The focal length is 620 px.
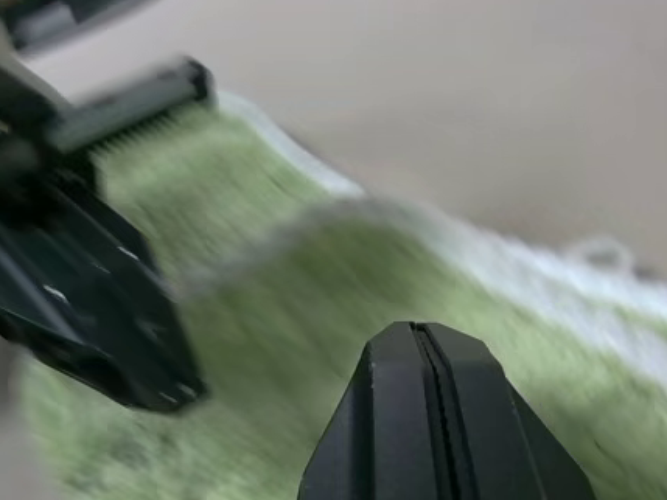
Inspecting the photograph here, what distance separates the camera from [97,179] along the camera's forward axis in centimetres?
16.0

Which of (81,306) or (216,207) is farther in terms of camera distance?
(216,207)

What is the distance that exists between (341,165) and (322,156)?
0.014 m

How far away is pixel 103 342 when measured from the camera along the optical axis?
10.9cm

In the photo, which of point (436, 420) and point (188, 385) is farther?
point (188, 385)

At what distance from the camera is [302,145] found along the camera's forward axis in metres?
0.267

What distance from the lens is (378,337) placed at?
0.286ft

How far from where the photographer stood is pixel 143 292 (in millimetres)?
118

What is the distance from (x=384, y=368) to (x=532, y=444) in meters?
0.019

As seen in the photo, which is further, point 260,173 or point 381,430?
point 260,173

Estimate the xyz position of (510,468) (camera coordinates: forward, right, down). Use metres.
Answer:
(0.062, 0.018, 0.023)

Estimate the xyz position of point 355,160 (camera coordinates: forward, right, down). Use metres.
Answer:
(0.244, 0.009, -0.035)

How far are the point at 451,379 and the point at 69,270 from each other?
0.082 metres

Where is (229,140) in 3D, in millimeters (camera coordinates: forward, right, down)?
(269, -45, -47)

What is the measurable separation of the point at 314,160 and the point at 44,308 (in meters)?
0.145

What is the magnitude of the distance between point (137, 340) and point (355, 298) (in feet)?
0.220

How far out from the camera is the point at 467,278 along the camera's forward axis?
153 mm

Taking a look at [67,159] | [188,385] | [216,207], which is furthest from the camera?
[216,207]

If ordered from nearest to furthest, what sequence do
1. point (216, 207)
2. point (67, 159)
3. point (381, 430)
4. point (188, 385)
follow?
point (381, 430), point (188, 385), point (67, 159), point (216, 207)

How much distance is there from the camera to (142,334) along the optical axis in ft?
0.365

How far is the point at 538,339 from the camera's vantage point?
0.132 meters

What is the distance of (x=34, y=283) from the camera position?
119mm

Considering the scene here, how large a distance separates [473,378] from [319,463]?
2.1 cm
